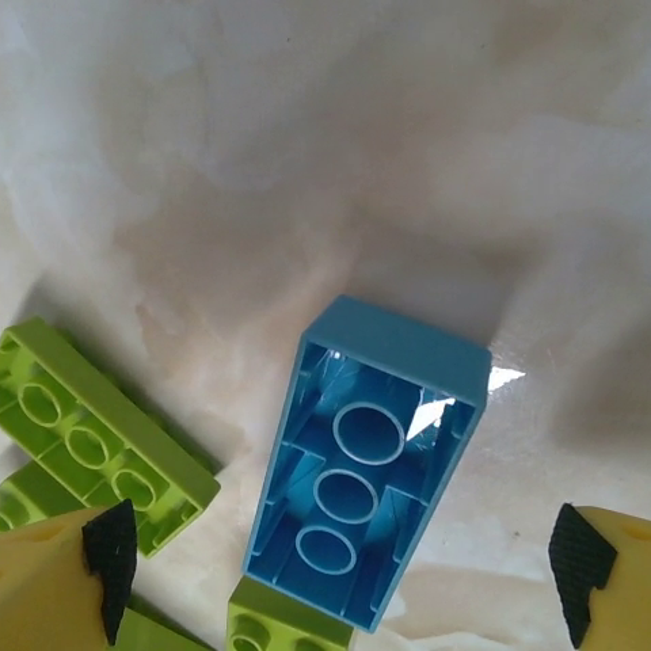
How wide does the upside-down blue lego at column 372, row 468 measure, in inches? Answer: 1.3 in
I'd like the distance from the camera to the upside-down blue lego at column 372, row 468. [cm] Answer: 10.6 cm
